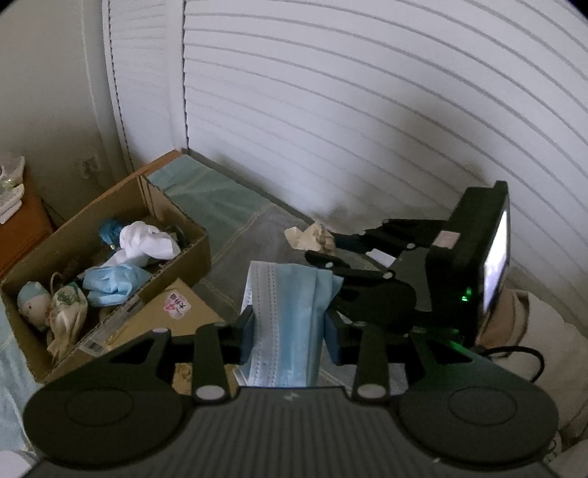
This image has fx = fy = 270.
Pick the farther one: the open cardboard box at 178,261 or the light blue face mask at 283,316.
open cardboard box
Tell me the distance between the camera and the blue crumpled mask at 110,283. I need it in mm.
215
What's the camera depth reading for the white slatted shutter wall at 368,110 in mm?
237
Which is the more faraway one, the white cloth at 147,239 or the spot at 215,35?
spot at 215,35
